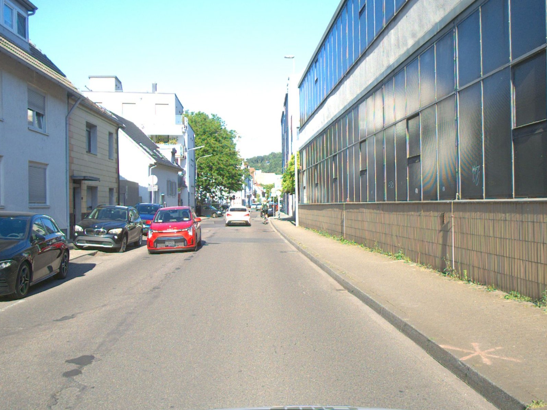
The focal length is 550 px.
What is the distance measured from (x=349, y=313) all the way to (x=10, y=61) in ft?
52.6

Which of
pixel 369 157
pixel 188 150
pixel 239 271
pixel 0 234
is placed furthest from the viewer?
pixel 188 150

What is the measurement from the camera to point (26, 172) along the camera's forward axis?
792 inches

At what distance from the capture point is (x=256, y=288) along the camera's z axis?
10160 millimetres

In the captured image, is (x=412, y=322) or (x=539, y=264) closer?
(x=412, y=322)

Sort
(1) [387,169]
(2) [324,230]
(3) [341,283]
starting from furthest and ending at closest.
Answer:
(2) [324,230] → (1) [387,169] → (3) [341,283]

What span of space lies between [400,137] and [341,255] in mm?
3750

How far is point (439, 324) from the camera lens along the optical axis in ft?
21.1

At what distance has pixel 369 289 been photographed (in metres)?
9.21

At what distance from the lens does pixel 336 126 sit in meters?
22.1

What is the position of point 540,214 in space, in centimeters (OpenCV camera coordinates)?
(355, 12, 726)

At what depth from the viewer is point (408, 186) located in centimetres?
1303

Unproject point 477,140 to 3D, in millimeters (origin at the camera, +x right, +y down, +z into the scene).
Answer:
(3672, -1098, 9835)

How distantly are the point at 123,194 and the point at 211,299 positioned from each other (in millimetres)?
28369

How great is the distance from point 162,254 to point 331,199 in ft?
29.1

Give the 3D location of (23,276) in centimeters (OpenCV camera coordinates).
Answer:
(-443, 121, 988)

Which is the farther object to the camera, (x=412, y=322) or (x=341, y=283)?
(x=341, y=283)

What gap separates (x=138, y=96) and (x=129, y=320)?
5452cm

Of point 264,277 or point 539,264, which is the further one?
point 264,277

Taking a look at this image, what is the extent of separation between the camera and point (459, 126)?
32.9 ft

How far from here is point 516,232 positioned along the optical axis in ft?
25.9

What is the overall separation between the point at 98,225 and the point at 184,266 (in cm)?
672

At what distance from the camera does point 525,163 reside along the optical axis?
7.89 meters
